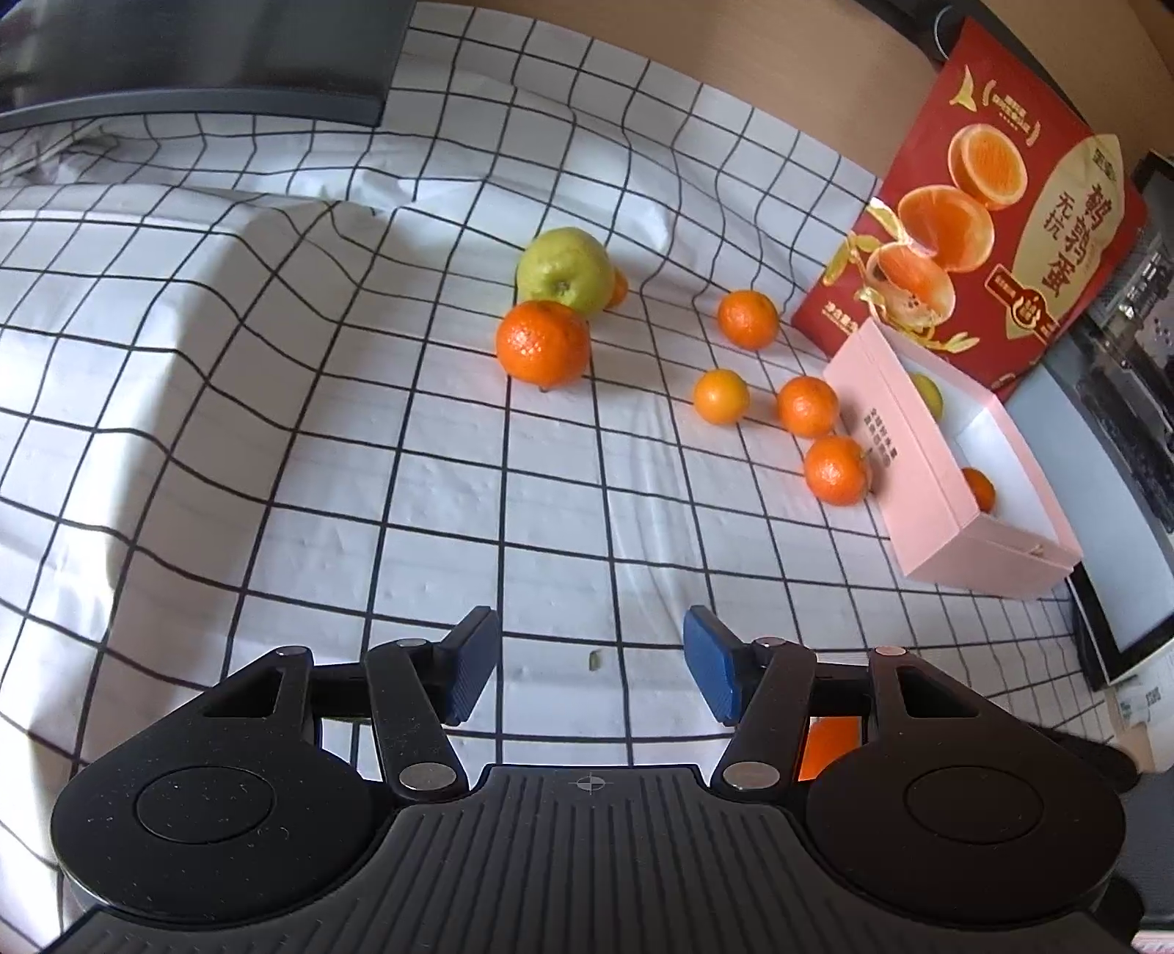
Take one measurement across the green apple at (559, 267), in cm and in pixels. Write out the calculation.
Actual size ≈ 5.6 cm
Edges: (519, 259), (615, 280)
Apparent size = √((615 - 519)² + (280 - 259)²) = 98 px
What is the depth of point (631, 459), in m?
0.273
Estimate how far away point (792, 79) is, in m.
0.336
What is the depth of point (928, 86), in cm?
32.0
